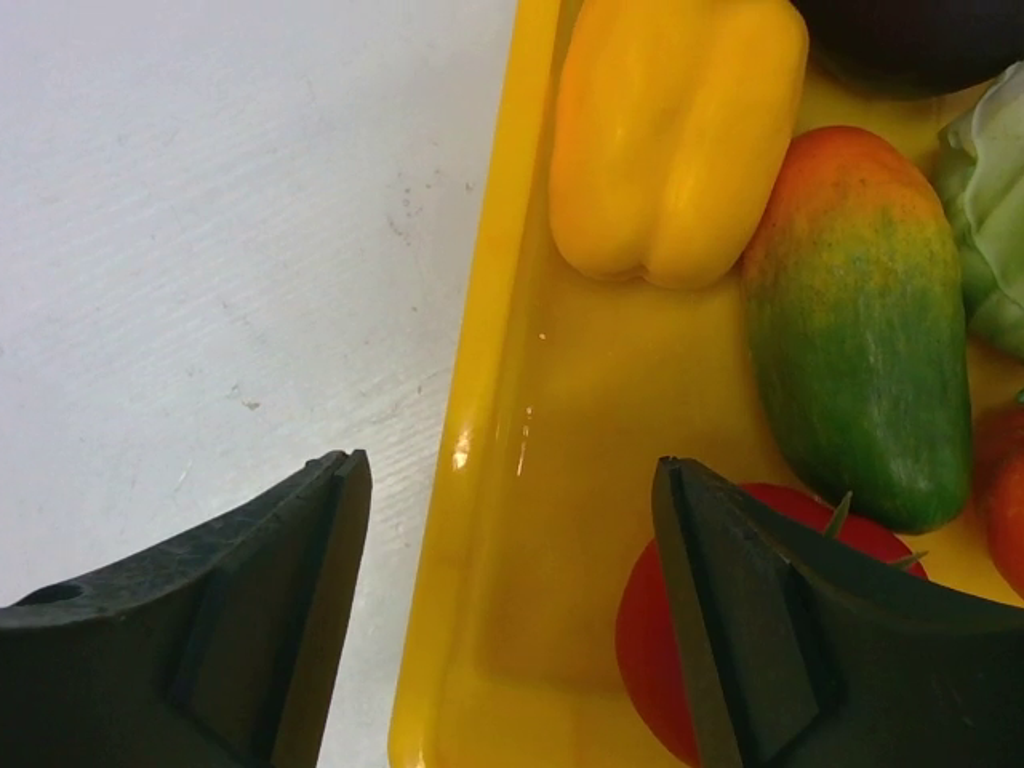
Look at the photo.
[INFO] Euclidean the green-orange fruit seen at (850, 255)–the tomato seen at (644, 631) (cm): 11.3
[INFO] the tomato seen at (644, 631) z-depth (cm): 18.0
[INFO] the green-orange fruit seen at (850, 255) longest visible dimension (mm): 111
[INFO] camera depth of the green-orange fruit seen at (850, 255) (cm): 18.3
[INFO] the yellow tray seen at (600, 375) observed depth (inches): 9.3
